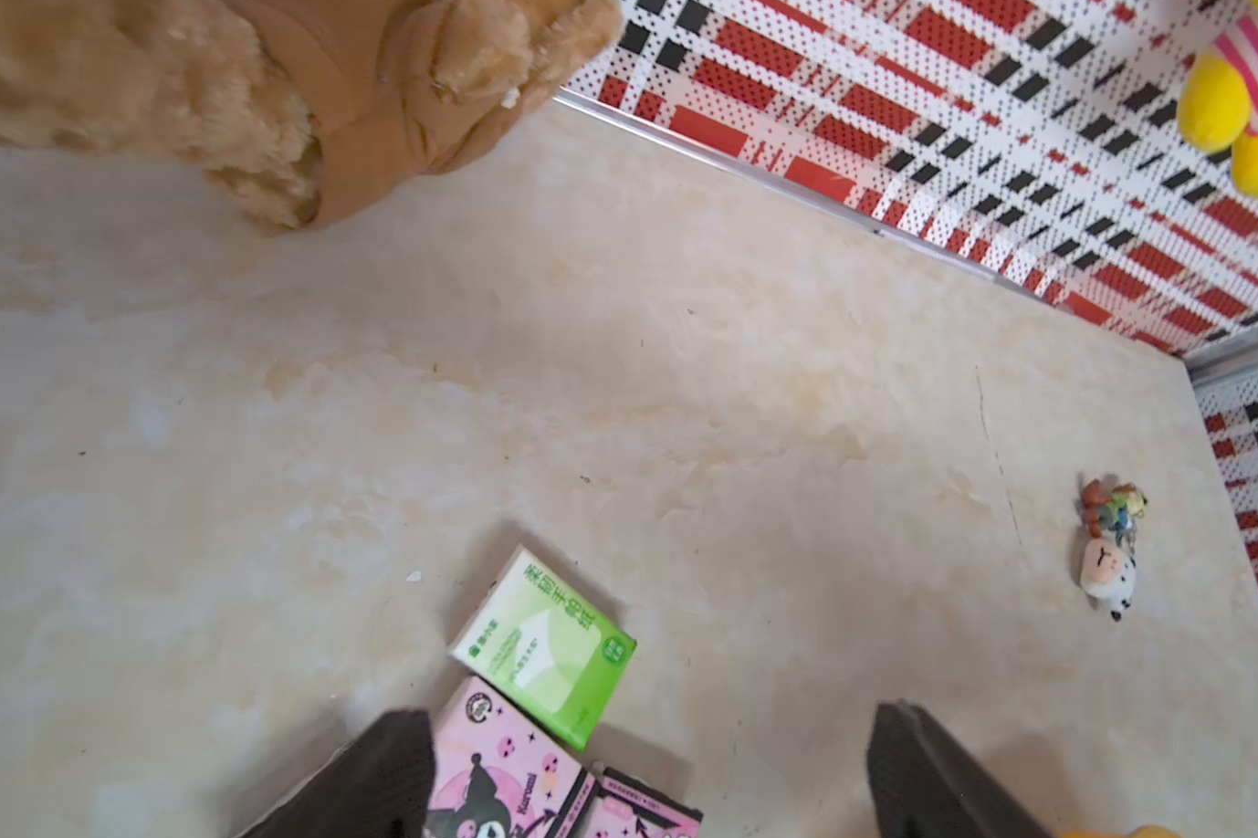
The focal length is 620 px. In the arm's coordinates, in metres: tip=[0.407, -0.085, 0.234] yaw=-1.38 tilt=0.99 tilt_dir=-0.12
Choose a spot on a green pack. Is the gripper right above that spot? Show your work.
Green pack: pixel (546, 646)
Spot straight below the gripper: (450, 722)
Offset right in the image ≈ 0.039 m
Offset up in the image ≈ 0.028 m
Image right, in the arm's axes = (cos(yaw), sin(yaw)) = (cos(-1.38), sin(-1.38)) = (0.190, -0.982)
Image up, in the arm's axes = (-sin(yaw), cos(yaw)) = (0.982, 0.190)
Move = offset right × image right + offset up × image up = 0.039 × (0.190, -0.982) + 0.028 × (0.982, 0.190) = (0.035, -0.033) m
New position = tip + move = (0.407, -0.085) + (0.035, -0.033) = (0.442, -0.118) m
Distance to move = √(0.035² + (-0.033)²) = 0.048 m
Lined up (within 0.02 m)? 0.048 ≥ 0.02, so no
